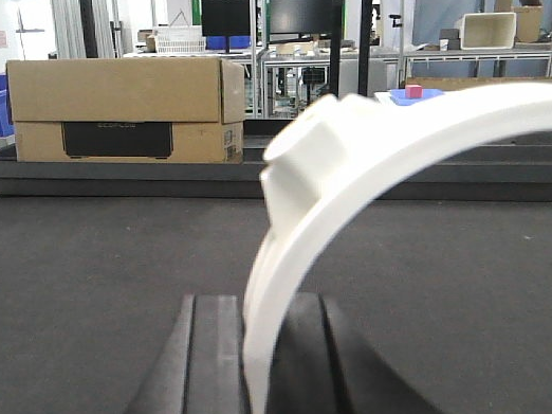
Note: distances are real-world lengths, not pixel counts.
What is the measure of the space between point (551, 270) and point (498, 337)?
0.208 m

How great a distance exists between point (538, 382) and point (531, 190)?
553 millimetres

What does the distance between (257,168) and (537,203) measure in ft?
1.757

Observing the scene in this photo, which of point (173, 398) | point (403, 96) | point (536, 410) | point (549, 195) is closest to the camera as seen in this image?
point (173, 398)

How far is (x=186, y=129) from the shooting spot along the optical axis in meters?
1.074

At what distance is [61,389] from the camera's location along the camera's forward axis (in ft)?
1.827

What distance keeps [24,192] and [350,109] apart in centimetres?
117.7

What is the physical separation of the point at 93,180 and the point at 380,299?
683 mm

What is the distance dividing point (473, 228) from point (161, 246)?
534 millimetres

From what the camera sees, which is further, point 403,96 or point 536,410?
point 403,96

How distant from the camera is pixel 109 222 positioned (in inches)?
38.70

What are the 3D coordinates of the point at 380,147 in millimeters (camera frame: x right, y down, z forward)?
(16, -9, 83)

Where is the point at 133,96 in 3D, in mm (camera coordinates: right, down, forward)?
(-291, -226, 1061)

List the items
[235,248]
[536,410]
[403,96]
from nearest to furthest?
[536,410]
[235,248]
[403,96]

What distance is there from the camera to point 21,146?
3.650 feet

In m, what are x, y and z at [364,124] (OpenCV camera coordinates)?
(0.015, -0.014, 0.091)

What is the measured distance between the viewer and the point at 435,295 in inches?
28.36

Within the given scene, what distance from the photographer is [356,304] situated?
704mm

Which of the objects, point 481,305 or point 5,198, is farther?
point 5,198

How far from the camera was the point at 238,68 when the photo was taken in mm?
1121

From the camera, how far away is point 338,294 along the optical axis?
72.7cm

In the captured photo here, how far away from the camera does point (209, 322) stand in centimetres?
9.7

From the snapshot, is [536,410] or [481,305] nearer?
[536,410]
